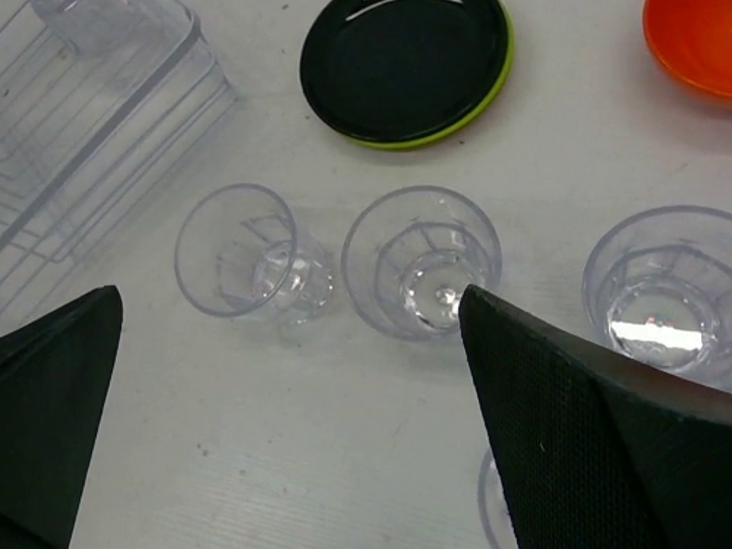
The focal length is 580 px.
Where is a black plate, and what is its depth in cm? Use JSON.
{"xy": [404, 49], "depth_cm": 42.2}
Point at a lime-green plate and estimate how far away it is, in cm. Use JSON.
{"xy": [497, 75], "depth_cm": 37.8}
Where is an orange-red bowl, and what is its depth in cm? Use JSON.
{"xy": [706, 13], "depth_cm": 33.0}
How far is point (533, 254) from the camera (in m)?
0.359
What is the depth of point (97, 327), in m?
0.132
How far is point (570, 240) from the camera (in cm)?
35.4
